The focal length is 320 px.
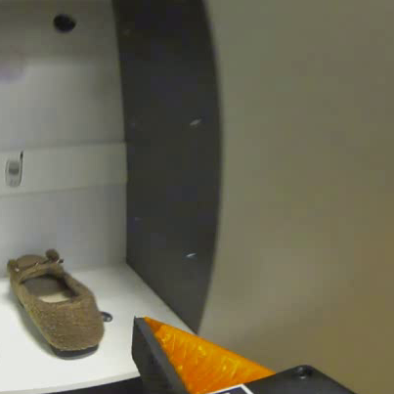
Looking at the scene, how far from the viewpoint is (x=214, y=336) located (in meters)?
0.311

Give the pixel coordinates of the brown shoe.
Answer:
(58, 302)

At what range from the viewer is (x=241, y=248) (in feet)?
0.922

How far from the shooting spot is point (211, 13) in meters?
0.252

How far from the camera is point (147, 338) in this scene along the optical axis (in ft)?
0.412

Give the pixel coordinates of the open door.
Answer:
(360,138)

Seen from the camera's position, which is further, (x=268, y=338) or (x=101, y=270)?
(x=101, y=270)

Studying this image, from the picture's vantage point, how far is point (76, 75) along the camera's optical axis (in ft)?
1.350

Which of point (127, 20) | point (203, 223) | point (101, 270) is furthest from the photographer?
point (101, 270)

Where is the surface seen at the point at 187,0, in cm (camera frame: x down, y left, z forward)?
(-22.4, -1.3, 27.3)

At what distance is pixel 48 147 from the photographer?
1.347 feet

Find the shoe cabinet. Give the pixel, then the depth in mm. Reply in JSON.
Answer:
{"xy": [18, 119], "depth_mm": 378}

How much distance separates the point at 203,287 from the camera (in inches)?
13.02

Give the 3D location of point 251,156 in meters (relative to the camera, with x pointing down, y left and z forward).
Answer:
(-0.037, -0.046, 0.259)

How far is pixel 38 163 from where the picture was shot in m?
0.406

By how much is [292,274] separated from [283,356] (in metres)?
0.080

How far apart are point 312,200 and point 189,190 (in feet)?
0.522

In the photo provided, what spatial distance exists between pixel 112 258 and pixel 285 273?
345 mm

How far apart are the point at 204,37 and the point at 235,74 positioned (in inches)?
2.40

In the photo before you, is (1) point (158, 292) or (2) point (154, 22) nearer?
(2) point (154, 22)
